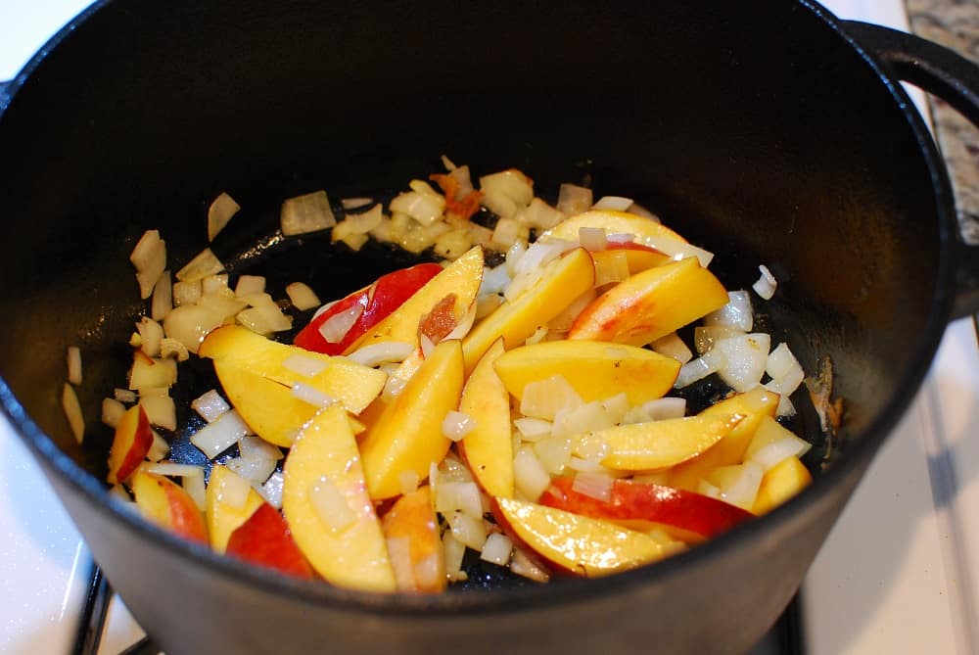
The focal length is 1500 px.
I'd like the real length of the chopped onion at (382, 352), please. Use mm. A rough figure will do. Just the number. 24
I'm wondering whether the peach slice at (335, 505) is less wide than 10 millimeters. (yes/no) No.
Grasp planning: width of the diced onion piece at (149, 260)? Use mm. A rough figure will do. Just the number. 14
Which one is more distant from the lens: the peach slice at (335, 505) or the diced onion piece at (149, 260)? diced onion piece
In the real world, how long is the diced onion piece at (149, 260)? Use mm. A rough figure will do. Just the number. 26
